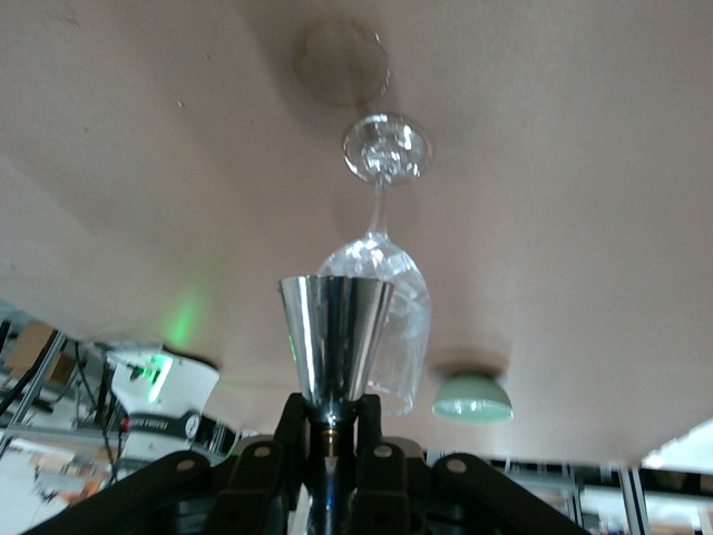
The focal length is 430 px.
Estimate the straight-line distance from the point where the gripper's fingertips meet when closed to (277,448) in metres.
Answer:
0.048

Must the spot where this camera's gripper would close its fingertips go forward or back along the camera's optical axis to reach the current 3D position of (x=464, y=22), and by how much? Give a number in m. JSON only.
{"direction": "forward", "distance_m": 0.085}

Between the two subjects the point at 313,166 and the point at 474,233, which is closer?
the point at 313,166

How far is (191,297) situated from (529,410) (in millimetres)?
686

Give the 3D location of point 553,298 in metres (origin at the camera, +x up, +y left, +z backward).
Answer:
(-0.030, -0.222, -0.495)

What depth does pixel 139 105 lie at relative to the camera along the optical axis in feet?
1.076

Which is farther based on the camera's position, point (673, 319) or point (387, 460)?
point (673, 319)

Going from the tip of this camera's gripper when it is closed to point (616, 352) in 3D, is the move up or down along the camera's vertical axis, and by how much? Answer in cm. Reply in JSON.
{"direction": "down", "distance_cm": 5.0}

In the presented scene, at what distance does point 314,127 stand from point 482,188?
14.7 cm

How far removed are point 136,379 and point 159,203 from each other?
1.680ft

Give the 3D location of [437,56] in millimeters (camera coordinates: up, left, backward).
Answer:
(135, -48, -268)

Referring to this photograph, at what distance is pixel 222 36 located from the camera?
0.273m

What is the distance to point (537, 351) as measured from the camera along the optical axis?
62.3cm

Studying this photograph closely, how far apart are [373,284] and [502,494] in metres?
0.070

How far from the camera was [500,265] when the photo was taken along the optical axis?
0.453m

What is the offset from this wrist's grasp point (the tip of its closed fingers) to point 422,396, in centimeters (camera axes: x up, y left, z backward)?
(-18.7, -13.6, -70.3)

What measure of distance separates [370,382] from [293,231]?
0.758ft

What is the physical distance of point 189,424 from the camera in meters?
0.794

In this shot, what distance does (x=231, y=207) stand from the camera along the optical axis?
1.385ft

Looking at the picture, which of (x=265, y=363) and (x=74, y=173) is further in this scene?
(x=265, y=363)

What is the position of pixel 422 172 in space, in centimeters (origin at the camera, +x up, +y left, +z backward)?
(8.1, -5.1, -35.2)

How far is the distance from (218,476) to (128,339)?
2.559 ft

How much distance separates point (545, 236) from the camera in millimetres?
403

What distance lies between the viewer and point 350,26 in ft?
0.848

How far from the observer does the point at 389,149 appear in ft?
1.093

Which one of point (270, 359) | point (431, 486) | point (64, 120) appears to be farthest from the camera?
point (270, 359)

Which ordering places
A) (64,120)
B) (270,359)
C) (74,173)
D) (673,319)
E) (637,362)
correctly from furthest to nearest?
(270,359)
(637,362)
(673,319)
(74,173)
(64,120)
